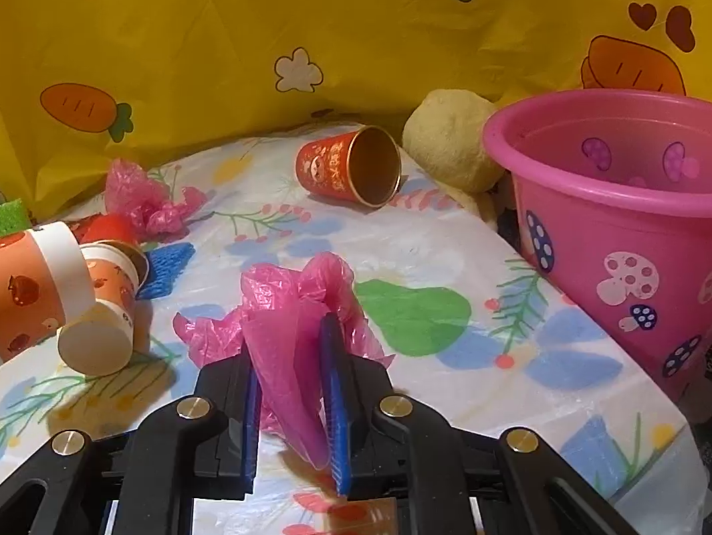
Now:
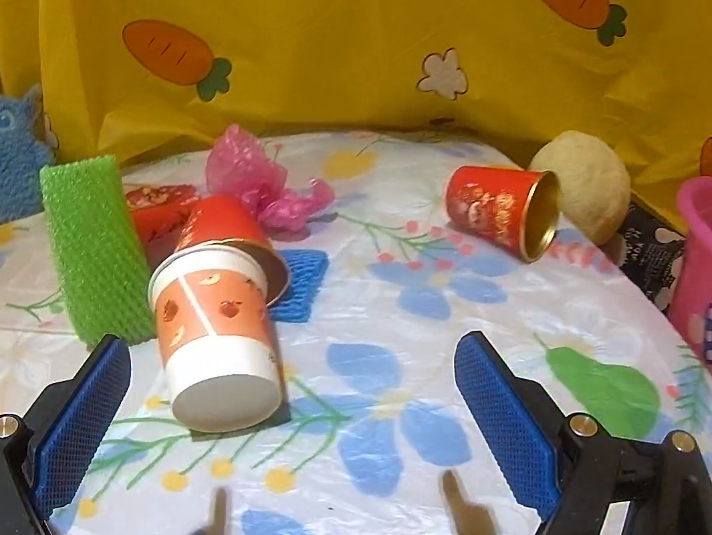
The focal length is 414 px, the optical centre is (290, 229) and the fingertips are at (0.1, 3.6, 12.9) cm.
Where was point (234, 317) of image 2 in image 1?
[98, 289]
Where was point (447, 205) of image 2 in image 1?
[300, 183]
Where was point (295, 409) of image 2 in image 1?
[146, 355]
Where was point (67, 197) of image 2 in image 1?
out of view
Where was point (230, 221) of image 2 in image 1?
[108, 230]
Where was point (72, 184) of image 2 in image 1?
out of view
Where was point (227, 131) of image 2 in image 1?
[113, 165]
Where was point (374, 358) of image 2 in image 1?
[210, 312]
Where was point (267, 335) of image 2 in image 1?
[124, 302]
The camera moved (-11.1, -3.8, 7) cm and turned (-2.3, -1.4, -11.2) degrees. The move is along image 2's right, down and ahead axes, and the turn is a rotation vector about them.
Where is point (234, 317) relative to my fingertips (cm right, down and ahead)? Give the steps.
In image 1: (98, 289)
Lens distortion: too large to triangulate
Depth by eye: about 19.2 cm
Right of the camera: about -2.7 cm
Down from the camera: about 4.2 cm
From the fingertips = (right, down, depth) - fingertips = (-2.7, 4.2, 19.2) - (0.1, 3.6, 12.9) = (-2.8, 0.6, 6.3) cm
Between the fingers? no
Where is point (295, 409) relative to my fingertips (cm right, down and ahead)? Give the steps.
In image 1: (146, 355)
Lens distortion: too large to triangulate
Depth by eye: about 20.3 cm
Right of the camera: about 0.3 cm
Down from the camera: about 9.4 cm
From the fingertips = (right, down, depth) - fingertips = (0.3, 9.4, 20.3) - (0.1, 3.6, 12.9) = (0.2, 5.8, 7.4) cm
Between the fingers? no
